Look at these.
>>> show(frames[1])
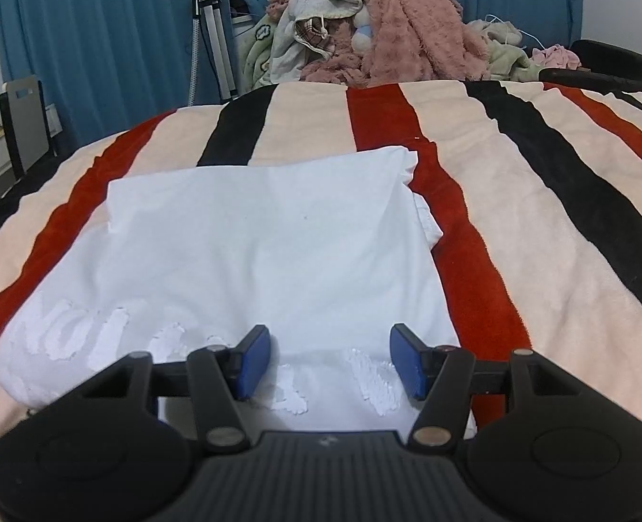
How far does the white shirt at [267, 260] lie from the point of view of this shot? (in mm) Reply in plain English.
I'd say 189 mm.
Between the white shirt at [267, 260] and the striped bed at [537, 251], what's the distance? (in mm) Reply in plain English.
I'd say 211 mm.
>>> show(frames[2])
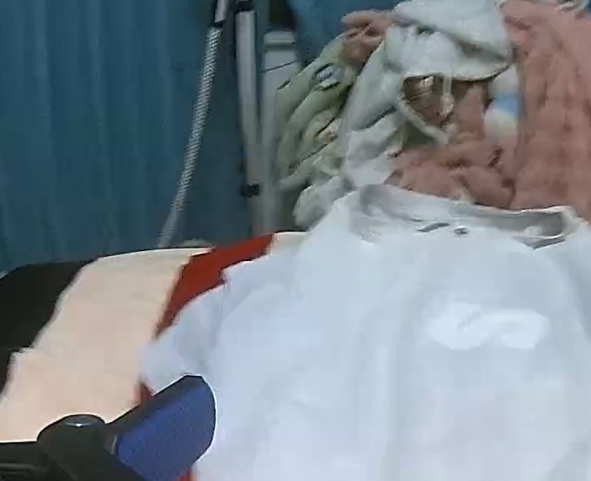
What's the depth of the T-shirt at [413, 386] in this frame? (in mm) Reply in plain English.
Depth: 460 mm.
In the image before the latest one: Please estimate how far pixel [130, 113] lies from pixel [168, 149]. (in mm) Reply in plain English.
About 1379 mm.
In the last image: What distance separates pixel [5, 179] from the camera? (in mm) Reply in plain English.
Roughly 1737 mm.
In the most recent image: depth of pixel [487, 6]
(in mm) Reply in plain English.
Maybe 1250 mm.
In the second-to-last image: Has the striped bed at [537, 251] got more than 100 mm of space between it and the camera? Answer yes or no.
yes
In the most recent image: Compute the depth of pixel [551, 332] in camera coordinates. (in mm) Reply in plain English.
509 mm from the camera.
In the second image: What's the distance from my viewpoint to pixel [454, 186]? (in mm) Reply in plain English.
1269 mm from the camera.
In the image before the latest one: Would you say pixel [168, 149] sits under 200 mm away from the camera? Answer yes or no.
no
